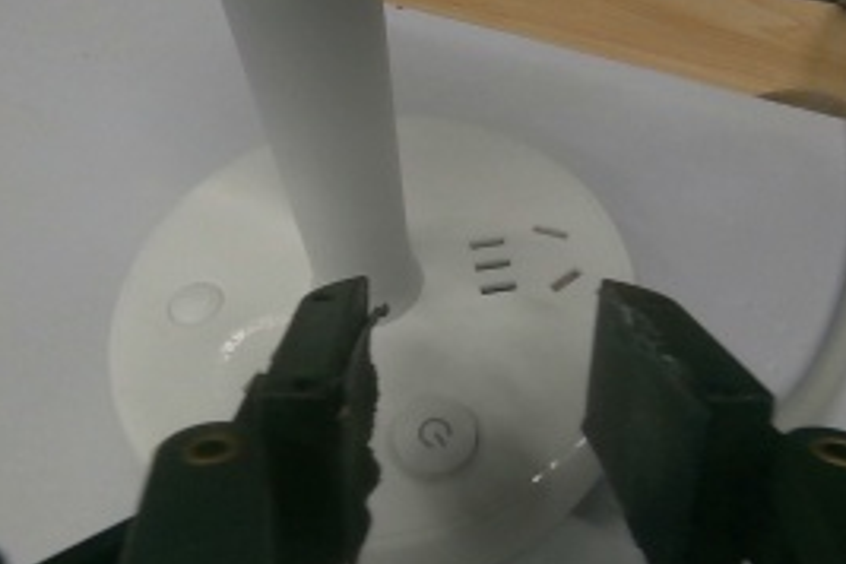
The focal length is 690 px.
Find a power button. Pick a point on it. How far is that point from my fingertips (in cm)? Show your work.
Where the fingertips would meet: at (468, 353), depth ≈ 11.2 cm
Power button: at (435, 429), depth ≈ 12.8 cm
Ahead = object depth - fingertip depth = 12.8 - 11.2 = 1.6 cm
Right of the fingertips ≈ -0.5 cm
Down from the fingertips ≈ 1.5 cm
Distance = √(ahead² + right² + down²) = √(1.6² + (-0.5)² + 1.5²) = 2.2 cm
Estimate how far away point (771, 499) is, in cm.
6.8
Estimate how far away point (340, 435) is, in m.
0.07
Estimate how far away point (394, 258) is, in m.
0.14
